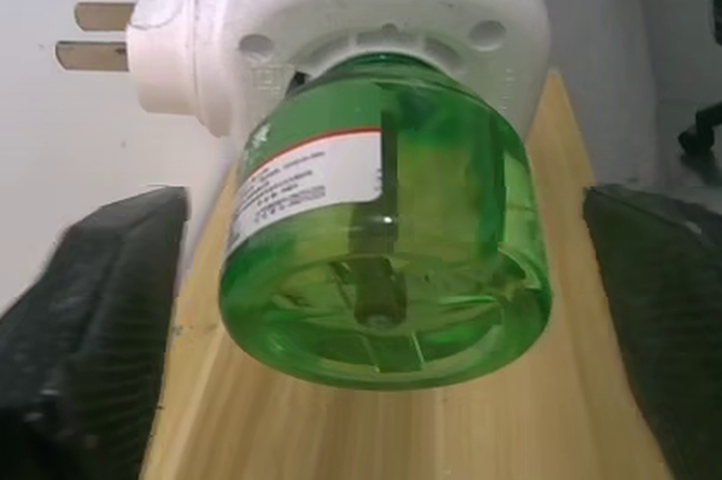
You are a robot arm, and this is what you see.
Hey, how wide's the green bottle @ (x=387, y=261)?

Close to 4.0cm.

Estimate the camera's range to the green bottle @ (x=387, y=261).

That's 8.1cm.

